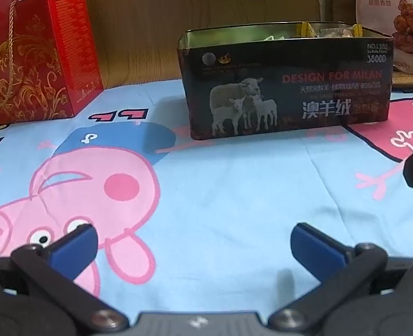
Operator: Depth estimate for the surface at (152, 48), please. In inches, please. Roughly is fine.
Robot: 18 in.
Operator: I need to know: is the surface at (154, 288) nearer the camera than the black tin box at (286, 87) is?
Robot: Yes.
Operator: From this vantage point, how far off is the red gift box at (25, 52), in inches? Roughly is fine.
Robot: 13 in.
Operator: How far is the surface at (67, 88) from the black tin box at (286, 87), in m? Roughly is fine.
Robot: 0.27 m.
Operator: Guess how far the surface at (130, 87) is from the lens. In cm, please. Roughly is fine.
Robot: 44 cm.
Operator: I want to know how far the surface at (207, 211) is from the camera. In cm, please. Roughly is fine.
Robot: 21 cm.
